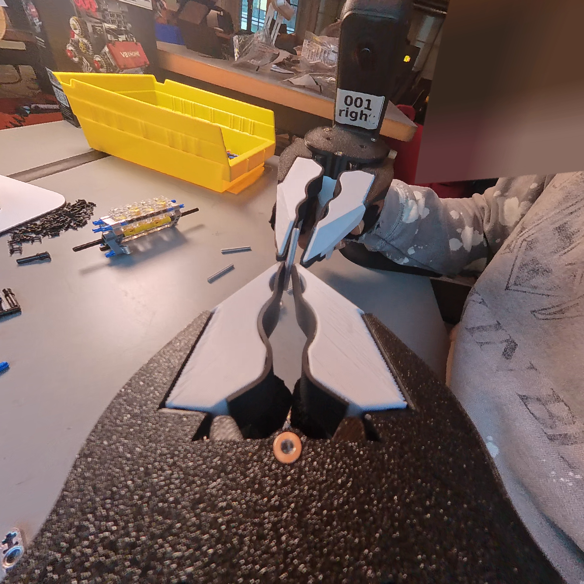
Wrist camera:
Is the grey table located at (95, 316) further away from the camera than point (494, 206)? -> No
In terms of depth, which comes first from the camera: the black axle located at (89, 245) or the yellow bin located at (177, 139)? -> That would be the black axle.
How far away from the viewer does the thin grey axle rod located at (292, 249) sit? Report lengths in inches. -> 6.0 in, roughly.
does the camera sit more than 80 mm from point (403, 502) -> No
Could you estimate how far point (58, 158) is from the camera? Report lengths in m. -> The depth is 0.399 m.
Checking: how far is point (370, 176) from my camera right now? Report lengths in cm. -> The camera is 19.2 cm from point (370, 176).
